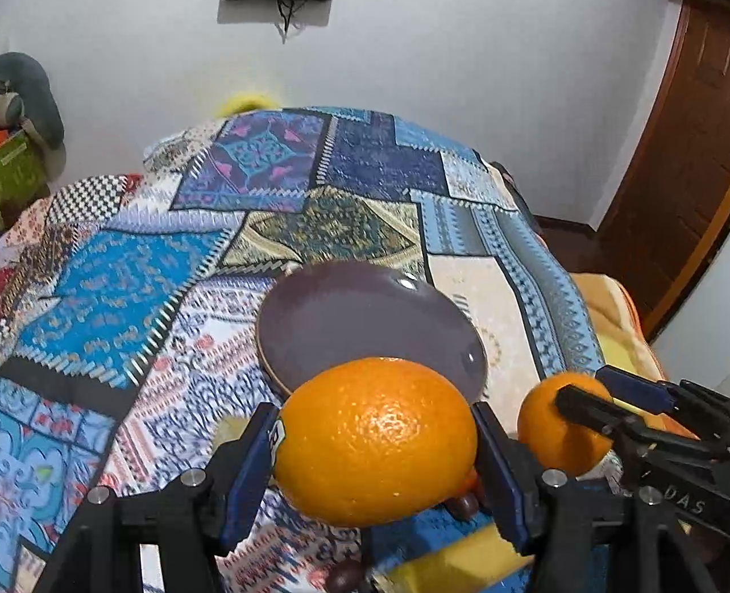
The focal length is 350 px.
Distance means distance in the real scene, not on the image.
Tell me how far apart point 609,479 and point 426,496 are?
24.8 cm

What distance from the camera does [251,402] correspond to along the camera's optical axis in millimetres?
231

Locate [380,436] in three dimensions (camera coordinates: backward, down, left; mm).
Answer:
(-86, 37, -4)

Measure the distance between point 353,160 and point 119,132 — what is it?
3.972 ft

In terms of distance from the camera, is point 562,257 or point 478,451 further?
point 562,257

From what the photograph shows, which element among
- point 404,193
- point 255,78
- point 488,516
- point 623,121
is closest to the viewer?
point 488,516

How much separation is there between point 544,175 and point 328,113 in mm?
1550

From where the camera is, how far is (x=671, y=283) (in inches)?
53.28

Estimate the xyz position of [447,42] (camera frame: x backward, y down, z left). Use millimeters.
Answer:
(-1136, -1054, -327)

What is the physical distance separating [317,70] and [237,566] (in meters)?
1.44

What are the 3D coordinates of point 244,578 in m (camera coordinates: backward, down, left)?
(-0.129, 0.144, 0.065)

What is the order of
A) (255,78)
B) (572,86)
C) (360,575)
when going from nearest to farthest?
(360,575) → (255,78) → (572,86)

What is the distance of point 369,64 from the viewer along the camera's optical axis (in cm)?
116.8

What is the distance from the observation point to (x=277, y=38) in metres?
1.02

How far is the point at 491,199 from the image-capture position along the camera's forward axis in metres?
0.55

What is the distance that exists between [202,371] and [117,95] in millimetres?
1411

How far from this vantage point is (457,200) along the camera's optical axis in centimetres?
52.5

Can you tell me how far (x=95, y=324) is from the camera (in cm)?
24.4

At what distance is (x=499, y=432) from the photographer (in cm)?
9.2

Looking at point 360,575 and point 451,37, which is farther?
point 451,37

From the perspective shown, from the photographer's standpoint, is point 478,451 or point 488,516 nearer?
point 478,451

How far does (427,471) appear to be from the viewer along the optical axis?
0.09 m

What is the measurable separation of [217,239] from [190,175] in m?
0.16
